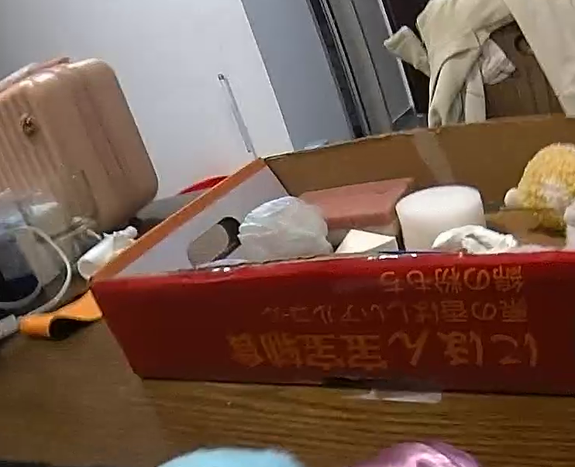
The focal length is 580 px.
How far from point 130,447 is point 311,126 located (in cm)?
302.1

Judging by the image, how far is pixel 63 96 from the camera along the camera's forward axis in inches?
25.53

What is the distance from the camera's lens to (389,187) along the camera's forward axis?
438 millimetres

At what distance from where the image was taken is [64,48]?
126.41 inches

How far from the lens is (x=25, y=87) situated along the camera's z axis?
0.625 meters

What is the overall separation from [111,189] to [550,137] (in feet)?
1.646

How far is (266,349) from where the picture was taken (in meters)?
0.280

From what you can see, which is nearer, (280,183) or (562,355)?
(562,355)

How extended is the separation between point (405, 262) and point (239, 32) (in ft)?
9.156

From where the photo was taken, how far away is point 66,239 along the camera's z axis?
0.602 meters

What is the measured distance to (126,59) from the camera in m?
3.094

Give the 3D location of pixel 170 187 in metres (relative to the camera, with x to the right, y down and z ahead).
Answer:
(-0.680, -0.284, 3.363)

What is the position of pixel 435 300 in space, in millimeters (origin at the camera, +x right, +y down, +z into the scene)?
(59, 25, 225)

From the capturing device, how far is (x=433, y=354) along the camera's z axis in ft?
0.782

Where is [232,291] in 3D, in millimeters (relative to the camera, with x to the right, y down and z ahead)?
(-26, 27, 271)

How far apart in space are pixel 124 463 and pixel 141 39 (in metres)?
3.068

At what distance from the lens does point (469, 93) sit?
105.1 cm

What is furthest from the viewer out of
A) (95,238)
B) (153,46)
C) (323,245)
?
(153,46)

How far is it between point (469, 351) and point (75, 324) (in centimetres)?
36.0

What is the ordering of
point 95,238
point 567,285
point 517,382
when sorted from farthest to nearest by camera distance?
1. point 95,238
2. point 517,382
3. point 567,285

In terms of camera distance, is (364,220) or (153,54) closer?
(364,220)

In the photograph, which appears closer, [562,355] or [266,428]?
[562,355]

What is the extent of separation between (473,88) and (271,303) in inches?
36.31
